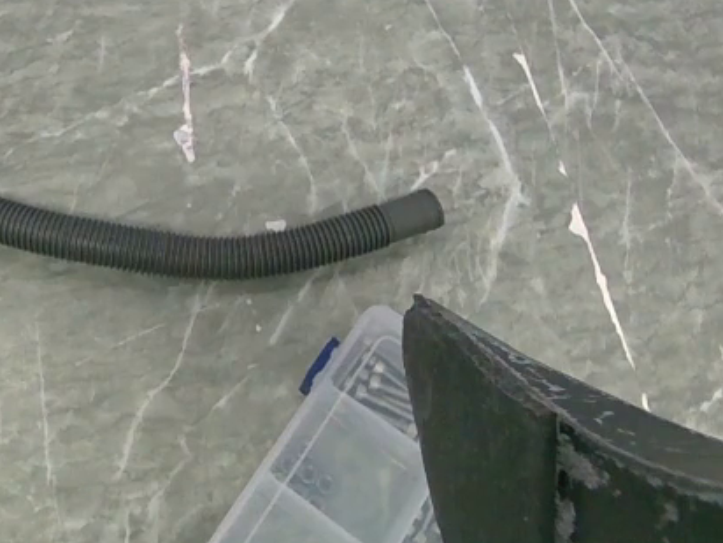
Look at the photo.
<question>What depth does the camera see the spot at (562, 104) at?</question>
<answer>Its depth is about 509 mm.</answer>
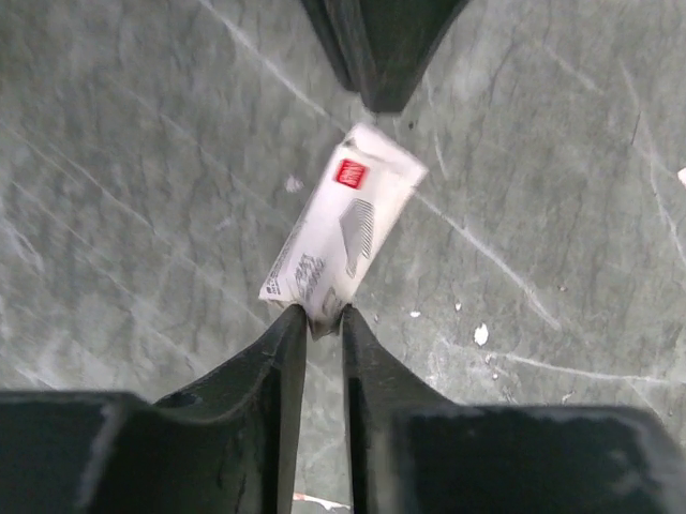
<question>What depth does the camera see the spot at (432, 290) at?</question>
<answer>Its depth is about 182 mm.</answer>
